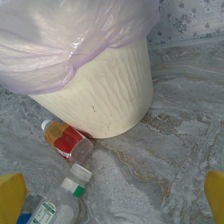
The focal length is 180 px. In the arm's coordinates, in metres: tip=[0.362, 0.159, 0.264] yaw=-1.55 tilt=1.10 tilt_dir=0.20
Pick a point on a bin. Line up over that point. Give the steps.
Bin: pixel (103, 93)
Where the gripper would land: (168, 222)
Gap right in the picture ~ -0.047 m
Gap up in the picture ~ 0.152 m
Picture right, in the arm's axes = (cos(yaw), sin(yaw)) = (cos(-1.55), sin(-1.55)) = (0.021, -1.000)
Picture up, in the arm's axes = (-sin(yaw), cos(yaw)) = (1.000, 0.021)
Move = gap right * picture right + gap up * picture up = -0.047 * (0.021, -1.000) + 0.152 * (1.000, 0.021) = (0.151, 0.050) m
New position = tip + move = (0.362, 0.159) + (0.151, 0.050) = (0.513, 0.209) m
Distance to move = sqrt(0.151**2 + 0.050**2) = 0.159 m
Lined up to begin with (within 0.02 m)? 0.159 >= 0.02, so no
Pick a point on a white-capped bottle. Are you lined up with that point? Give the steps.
White-capped bottle: pixel (59, 200)
Where the gripper would land: (168, 222)
Gap right in the picture ~ -0.162 m
Gap up in the picture ~ 0.033 m
Picture right, in the arm's axes = (cos(yaw), sin(yaw)) = (cos(-1.55), sin(-1.55)) = (0.021, -1.000)
Picture up, in the arm's axes = (-sin(yaw), cos(yaw)) = (1.000, 0.021)
Move = gap right * picture right + gap up * picture up = -0.162 * (0.021, -1.000) + 0.033 * (1.000, 0.021) = (0.030, 0.163) m
New position = tip + move = (0.362, 0.159) + (0.030, 0.163) = (0.392, 0.322) m
Distance to move = sqrt(0.030**2 + 0.163**2) = 0.166 m
Lined up (within 0.02 m)? 0.166 >= 0.02, so no
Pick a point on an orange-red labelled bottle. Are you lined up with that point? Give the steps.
Orange-red labelled bottle: pixel (64, 140)
Where the gripper would land: (168, 222)
Gap right in the picture ~ -0.165 m
Gap up in the picture ~ 0.139 m
Picture right, in the arm's axes = (cos(yaw), sin(yaw)) = (cos(-1.55), sin(-1.55)) = (0.021, -1.000)
Picture up, in the arm's axes = (-sin(yaw), cos(yaw)) = (1.000, 0.021)
Move = gap right * picture right + gap up * picture up = -0.165 * (0.021, -1.000) + 0.139 * (1.000, 0.021) = (0.136, 0.168) m
New position = tip + move = (0.362, 0.159) + (0.136, 0.168) = (0.498, 0.327) m
Distance to move = sqrt(0.136**2 + 0.168**2) = 0.216 m
Lined up (within 0.02 m)? 0.216 >= 0.02, so no
